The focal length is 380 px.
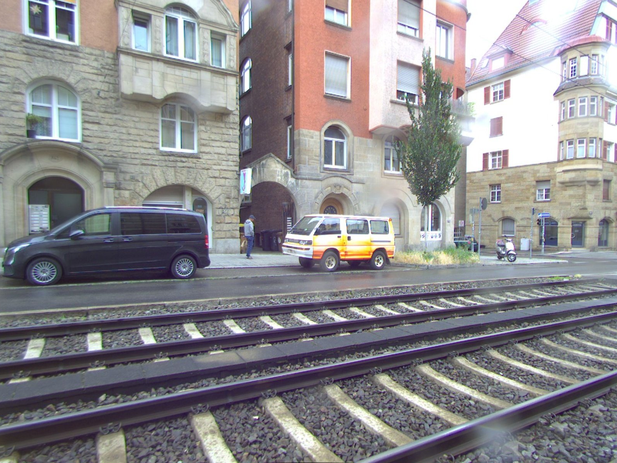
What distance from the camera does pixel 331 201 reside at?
765 inches

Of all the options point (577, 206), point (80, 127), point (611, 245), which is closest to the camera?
point (80, 127)

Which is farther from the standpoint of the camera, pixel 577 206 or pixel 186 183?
pixel 577 206

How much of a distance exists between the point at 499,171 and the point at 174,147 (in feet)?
109

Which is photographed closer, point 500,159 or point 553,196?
point 553,196

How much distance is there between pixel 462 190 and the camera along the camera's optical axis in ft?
150

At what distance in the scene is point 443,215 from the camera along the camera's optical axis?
23.0 metres

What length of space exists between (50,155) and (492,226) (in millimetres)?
37446

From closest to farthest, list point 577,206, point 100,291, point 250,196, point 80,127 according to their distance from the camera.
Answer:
point 100,291
point 80,127
point 250,196
point 577,206

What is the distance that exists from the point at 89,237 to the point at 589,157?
3648 centimetres

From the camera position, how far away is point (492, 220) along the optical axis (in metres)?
38.3

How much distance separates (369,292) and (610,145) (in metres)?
36.8

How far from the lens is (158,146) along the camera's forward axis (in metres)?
14.9

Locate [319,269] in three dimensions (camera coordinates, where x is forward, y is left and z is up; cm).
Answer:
(1302, -37, -124)

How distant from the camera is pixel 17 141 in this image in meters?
12.1

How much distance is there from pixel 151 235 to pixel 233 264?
3.68 metres

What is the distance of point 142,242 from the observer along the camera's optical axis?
9.98 metres

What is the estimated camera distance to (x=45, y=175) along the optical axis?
13.3 meters

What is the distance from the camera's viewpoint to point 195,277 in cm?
1030

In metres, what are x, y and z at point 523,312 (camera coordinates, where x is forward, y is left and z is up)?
(6.90, -3.93, -1.42)

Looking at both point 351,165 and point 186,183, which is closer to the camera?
point 186,183

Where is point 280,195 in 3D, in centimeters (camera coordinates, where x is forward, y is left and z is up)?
(1942, 144, 176)

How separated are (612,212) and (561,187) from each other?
6.28m
